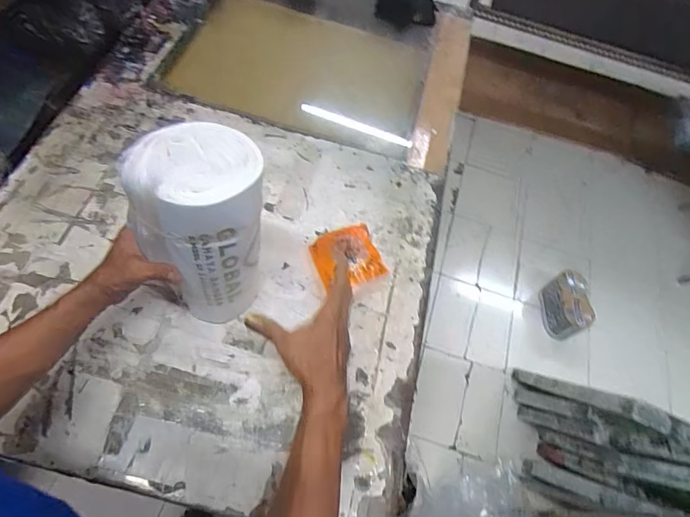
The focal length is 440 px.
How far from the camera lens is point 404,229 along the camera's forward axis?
78.2 centimetres

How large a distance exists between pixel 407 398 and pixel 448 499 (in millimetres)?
720

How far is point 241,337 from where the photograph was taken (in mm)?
639

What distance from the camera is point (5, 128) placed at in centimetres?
95.1

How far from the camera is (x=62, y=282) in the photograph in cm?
63.2

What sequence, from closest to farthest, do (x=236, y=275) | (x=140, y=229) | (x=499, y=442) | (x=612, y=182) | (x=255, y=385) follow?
(x=140, y=229) < (x=236, y=275) < (x=255, y=385) < (x=499, y=442) < (x=612, y=182)

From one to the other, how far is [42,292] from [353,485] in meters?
0.509

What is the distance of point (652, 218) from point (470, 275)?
863mm

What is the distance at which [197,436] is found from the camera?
1.867 ft

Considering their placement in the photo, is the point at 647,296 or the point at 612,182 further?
the point at 612,182

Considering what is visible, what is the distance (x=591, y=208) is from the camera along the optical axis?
1.921 m

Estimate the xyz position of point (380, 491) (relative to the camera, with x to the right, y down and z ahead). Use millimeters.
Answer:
(47, 306, 570)

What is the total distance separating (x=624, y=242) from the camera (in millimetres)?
1815

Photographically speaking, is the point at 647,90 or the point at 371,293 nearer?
the point at 371,293

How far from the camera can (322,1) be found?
108.9 cm

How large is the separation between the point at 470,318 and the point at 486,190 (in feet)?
2.218

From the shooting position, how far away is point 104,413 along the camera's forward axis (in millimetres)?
563

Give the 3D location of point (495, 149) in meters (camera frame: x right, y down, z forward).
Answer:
(0.718, -0.521, 2.073)

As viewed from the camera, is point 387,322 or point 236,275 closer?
point 236,275

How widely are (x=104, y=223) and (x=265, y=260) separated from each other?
0.259m

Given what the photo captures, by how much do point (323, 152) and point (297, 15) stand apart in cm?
45.7

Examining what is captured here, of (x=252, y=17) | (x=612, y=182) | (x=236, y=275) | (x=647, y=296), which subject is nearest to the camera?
(x=236, y=275)

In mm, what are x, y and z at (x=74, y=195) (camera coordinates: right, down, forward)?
(-434, -101, 700)
